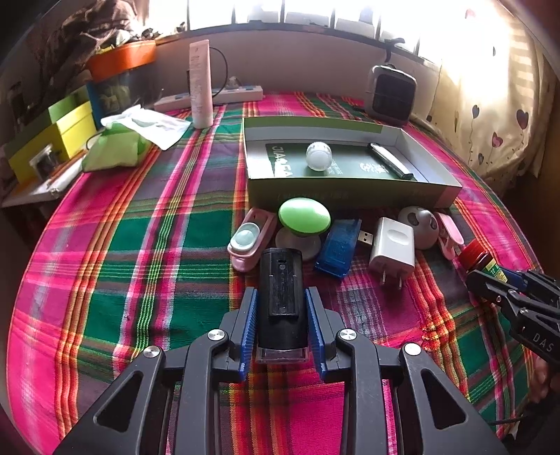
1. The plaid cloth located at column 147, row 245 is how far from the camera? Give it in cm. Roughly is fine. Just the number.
15
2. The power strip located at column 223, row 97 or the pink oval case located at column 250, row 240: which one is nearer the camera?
pink oval case
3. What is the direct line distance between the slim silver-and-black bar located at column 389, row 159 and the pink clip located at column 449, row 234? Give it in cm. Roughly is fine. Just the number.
14
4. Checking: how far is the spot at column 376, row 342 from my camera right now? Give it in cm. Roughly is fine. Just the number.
11
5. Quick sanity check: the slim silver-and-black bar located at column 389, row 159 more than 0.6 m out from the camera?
no
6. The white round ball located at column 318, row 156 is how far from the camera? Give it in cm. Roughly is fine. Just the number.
20
